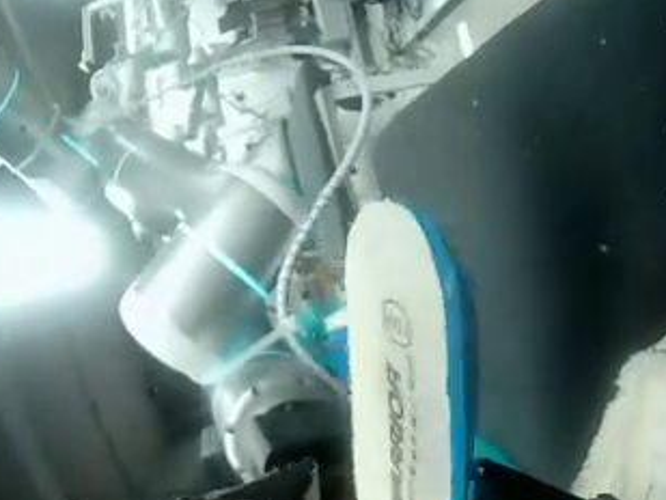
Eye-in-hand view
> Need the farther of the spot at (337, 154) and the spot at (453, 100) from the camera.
spot at (337, 154)
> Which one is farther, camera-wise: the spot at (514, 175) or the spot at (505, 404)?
spot at (505, 404)
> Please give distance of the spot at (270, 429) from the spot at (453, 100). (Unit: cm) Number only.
28.2
